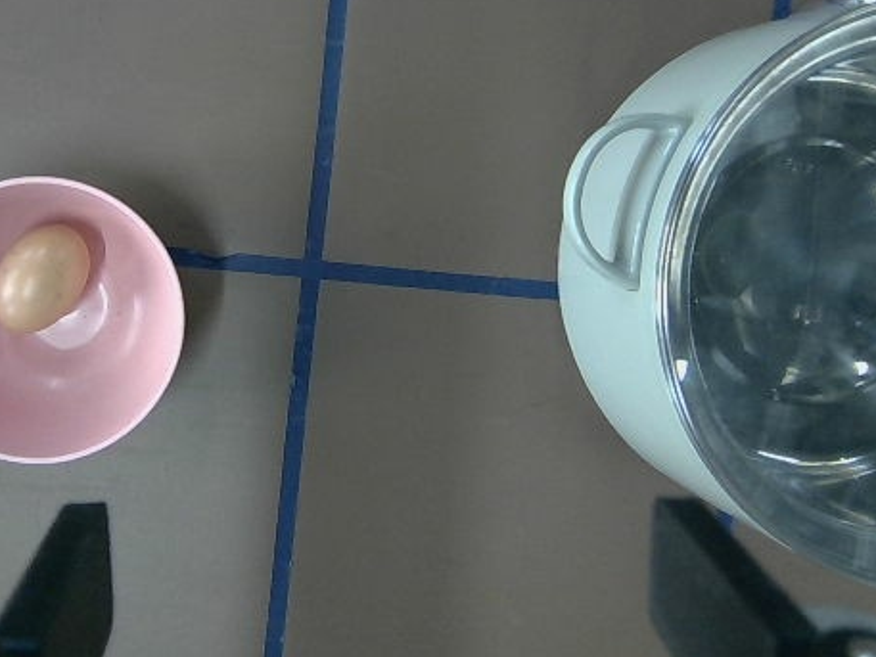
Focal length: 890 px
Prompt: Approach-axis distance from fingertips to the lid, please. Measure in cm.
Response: 29.0

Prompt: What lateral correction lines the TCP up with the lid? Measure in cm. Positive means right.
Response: 23.2

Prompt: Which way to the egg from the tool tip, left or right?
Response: left

